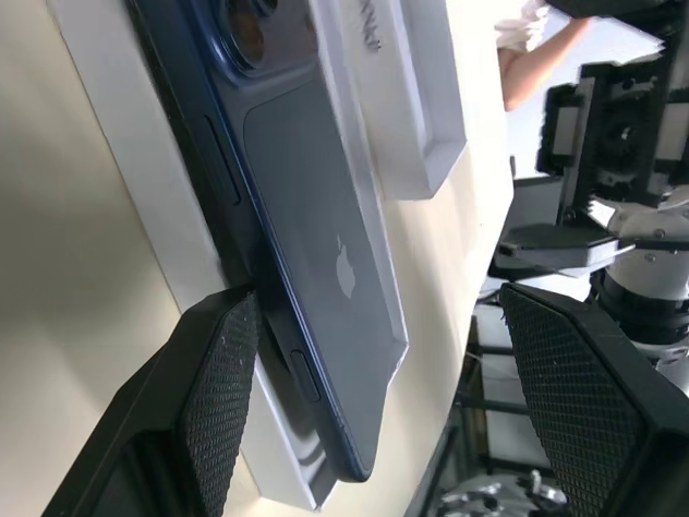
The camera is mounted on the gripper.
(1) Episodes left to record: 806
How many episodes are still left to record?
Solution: There are 806 episodes left to record.
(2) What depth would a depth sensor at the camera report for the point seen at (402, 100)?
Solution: 235 mm
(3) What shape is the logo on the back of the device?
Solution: It is shaped like an apple.
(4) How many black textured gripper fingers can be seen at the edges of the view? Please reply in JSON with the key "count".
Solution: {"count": 2}
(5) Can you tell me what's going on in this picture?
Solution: A gripper with two black textured fingers is positioned around a dark blue phone in an open white box on a pale tabletop, with robotic equipment and part of a person's arm in the background.
